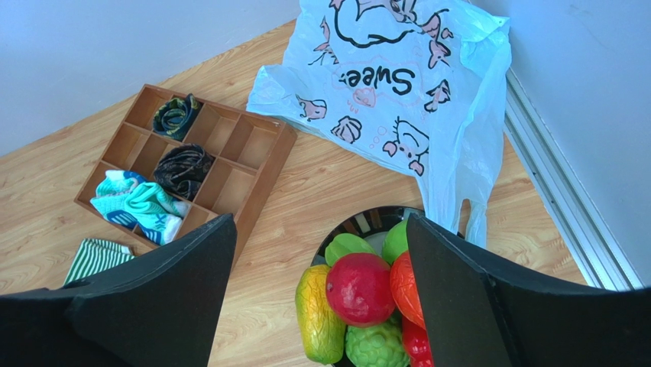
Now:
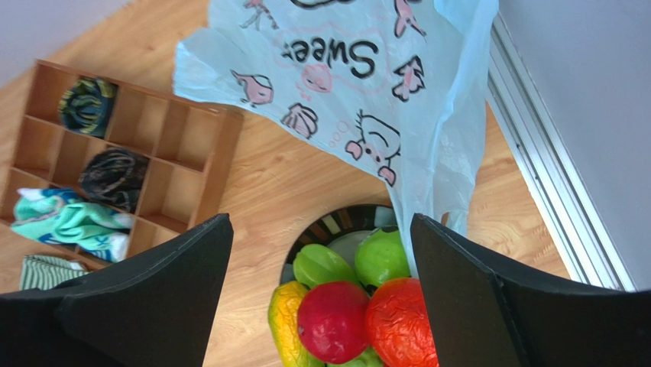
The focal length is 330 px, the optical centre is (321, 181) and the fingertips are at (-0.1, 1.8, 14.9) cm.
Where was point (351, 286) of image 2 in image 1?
[377, 257]
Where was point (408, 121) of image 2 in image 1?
[436, 126]
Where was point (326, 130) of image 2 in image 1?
[368, 135]
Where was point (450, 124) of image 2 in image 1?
[471, 133]
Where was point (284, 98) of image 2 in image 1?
[335, 113]
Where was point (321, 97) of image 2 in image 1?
[366, 109]
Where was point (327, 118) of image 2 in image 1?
[369, 125]
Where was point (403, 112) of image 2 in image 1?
[432, 119]
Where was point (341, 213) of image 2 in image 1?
[372, 213]
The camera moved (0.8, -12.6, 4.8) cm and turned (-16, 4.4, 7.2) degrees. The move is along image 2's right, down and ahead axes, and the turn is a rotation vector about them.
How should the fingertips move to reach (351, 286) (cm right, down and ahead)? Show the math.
In image 1: (377, 257)
Lens distortion: small
Without the rotation = (377, 257) rotated by (16, -4.4, -7.2) degrees = (353, 158)
Shift in y = 158 - 286 = -128 px
Pixels from centre = 158 - 181 = -23 px
Depth = (focal length * move down - pixels from centre * move ahead) / shift = (330 * (-12.6) - (-23) * 4.8) / (-128) = (-4158 - (-110.4)) / (-128) = -4047.6 / (-128) = 31.6 cm
Right of the camera = (x - centre x) * depth / focal length = (351 - 321) * 31.6 / 330 = 2.9 cm
Down from the camera = (y - centre y) * depth / focal length = (286 - 181) * 31.6 / 330 = 10.1 cm
Offset = (right, down, depth) - fingertips = (2.9, 10.1, 31.6) - (-0.1, 1.8, 14.9) = (3.0, 8.3, 16.7) cm
Is that point where the fingertips would close? no
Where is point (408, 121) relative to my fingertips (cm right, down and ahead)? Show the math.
In image 1: (436, 126)
Lens distortion: small
Without the rotation = (436, 126) rotated by (16, -4.4, -7.2) degrees = (403, 13)
Shift in y = 13 - 121 = -108 px
Pixels from centre = 13 - 181 = -168 px
Depth = (focal length * move down - pixels from centre * move ahead) / shift = (330 * (-12.6) - (-168) * 4.8) / (-108) = (-4158 - (-806.4)) / (-108) = -3351.6 / (-108) = 31.0 cm
Right of the camera = (x - centre x) * depth / focal length = (408 - 321) * 31.0 / 330 = 8.2 cm
Down from the camera = (y - centre y) * depth / focal length = (121 - 181) * 31.0 / 330 = -5.6 cm
Offset = (right, down, depth) - fingertips = (8.2, -5.6, 31.0) - (-0.1, 1.8, 14.9) = (8.3, -7.4, 16.1) cm
Is that point where the fingertips would close? no
